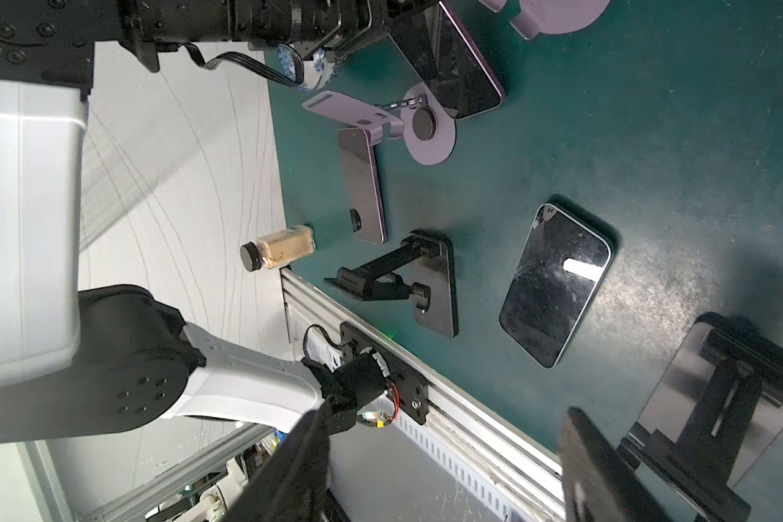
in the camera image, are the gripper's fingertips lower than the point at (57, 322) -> yes
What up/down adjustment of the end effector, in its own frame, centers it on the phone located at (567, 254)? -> 11.0 centimeters down
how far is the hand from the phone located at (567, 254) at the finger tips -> 28.4 centimeters
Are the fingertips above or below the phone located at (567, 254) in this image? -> below
